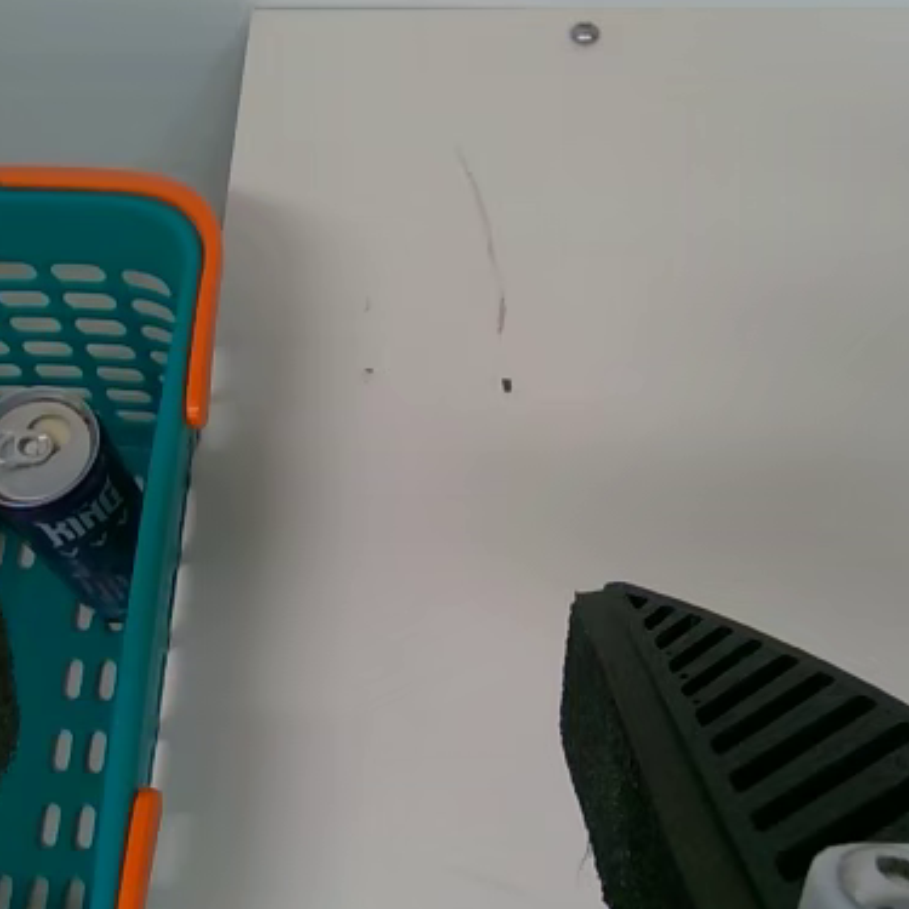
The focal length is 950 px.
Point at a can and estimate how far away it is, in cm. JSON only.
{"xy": [47, 469], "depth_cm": 37.4}
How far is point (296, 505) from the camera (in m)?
0.38
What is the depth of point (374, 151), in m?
0.45
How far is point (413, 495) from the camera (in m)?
0.38
